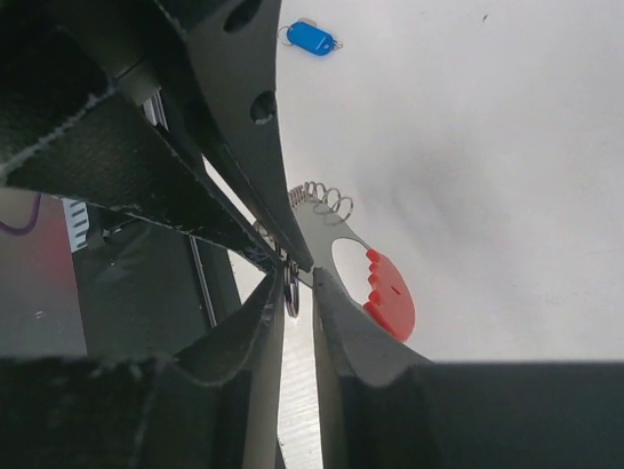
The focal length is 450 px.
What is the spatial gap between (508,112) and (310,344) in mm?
237

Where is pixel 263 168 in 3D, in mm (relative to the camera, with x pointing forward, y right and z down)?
(119, -13, -18)

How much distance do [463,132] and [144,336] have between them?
0.33 meters

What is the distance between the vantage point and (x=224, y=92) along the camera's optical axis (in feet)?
0.29

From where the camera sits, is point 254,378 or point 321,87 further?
point 321,87

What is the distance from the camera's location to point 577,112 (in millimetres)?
328

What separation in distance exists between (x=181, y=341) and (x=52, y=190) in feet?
1.12

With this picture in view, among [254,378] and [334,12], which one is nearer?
[254,378]

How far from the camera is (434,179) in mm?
351

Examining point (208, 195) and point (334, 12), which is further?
point (334, 12)

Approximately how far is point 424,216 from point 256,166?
254mm

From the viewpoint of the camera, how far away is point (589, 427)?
31 millimetres

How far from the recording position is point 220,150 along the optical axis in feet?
0.36

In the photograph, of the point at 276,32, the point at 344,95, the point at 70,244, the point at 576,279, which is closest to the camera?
the point at 276,32

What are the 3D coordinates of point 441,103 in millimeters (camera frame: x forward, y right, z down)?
(358, 104, -105)

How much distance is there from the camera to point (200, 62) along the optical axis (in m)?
0.07

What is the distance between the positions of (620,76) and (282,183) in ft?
1.04

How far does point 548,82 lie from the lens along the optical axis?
0.34 m

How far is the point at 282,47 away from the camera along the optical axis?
16.11 inches

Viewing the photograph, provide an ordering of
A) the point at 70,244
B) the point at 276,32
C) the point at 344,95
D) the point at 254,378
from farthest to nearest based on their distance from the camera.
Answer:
the point at 70,244
the point at 344,95
the point at 276,32
the point at 254,378

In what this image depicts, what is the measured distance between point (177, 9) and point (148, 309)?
0.38m

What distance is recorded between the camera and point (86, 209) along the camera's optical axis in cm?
44.2

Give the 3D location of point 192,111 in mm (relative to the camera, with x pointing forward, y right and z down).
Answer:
(97, -26, -27)
